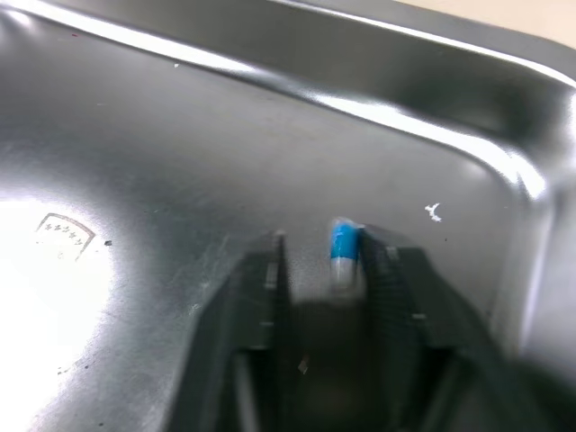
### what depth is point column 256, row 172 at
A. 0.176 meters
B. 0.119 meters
B. 0.119 meters

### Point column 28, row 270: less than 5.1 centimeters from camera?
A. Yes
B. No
B. No

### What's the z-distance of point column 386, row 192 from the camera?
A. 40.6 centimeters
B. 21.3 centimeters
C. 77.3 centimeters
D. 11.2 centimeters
D. 11.2 centimeters

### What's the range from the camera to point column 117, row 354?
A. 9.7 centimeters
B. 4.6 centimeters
A. 9.7 centimeters

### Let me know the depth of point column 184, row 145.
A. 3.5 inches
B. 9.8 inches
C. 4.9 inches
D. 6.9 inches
C. 4.9 inches

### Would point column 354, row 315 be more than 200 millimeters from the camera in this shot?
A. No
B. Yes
A. No

